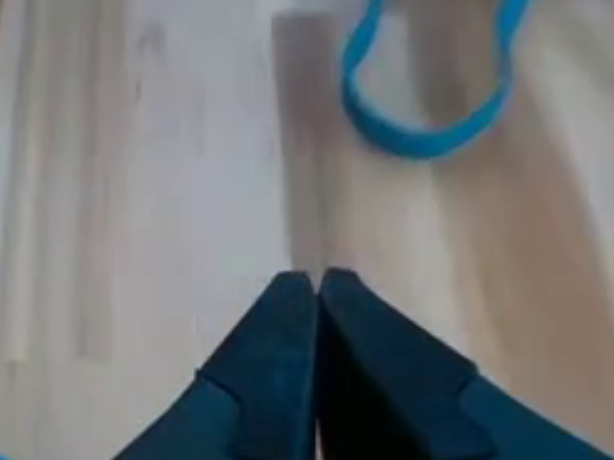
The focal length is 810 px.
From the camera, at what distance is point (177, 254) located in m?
0.22

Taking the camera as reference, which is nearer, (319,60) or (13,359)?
(13,359)

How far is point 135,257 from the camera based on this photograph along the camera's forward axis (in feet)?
0.71

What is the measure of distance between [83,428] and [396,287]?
8.8 cm

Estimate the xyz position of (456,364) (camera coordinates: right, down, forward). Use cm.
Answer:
(1.4, 1.3, 7.9)

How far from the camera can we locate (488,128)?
0.25 metres

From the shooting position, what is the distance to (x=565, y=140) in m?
0.25

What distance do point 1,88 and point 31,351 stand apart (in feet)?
0.28

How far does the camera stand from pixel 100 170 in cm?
22.7

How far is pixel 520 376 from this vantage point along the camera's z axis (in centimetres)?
21.3

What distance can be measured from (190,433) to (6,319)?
158mm

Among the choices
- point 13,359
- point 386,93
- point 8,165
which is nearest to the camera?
point 13,359

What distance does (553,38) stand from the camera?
265mm

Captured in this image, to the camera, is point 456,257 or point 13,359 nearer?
point 13,359

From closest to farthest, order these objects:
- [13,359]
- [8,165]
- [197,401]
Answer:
[197,401] < [13,359] < [8,165]

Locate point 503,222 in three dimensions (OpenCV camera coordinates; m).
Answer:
(0.055, -0.002, 0.233)

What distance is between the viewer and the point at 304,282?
98 millimetres

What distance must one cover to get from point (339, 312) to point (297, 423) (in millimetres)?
26

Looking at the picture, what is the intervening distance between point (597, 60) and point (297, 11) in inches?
3.85

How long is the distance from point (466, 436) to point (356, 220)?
16.4 cm

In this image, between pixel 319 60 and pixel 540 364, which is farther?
pixel 319 60

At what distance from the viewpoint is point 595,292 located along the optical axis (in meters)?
0.23

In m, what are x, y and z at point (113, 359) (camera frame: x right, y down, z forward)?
(-0.049, 0.032, 0.204)
